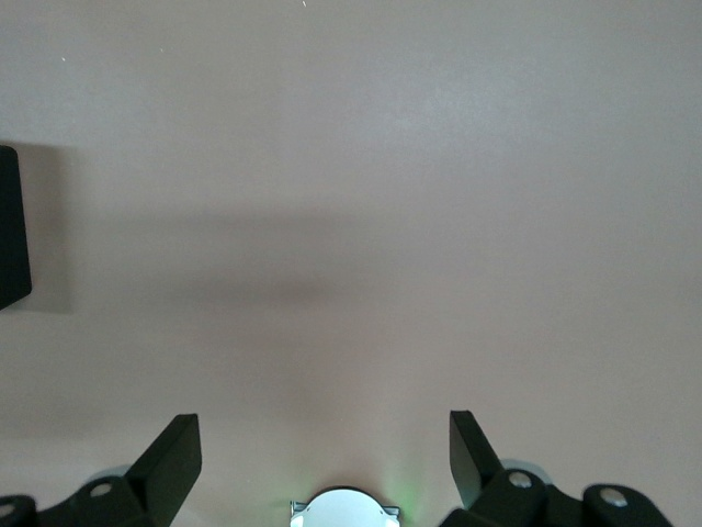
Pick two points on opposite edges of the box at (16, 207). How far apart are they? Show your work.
Actual span ≈ 21.1 cm
Edge pixels: (16, 153), (16, 301)
Apparent span = 301 - 153 = 148 px
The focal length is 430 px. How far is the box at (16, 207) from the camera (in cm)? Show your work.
Distance = focal length × actual span / apparent span = 430 × 21.1 / 148 = 61.3 cm
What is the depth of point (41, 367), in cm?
68.2
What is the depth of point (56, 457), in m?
0.730
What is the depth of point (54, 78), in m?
0.569
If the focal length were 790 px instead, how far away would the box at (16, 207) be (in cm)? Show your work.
Distance = focal length × actual span / apparent span = 790 × 21.1 / 148 = 112.6 cm
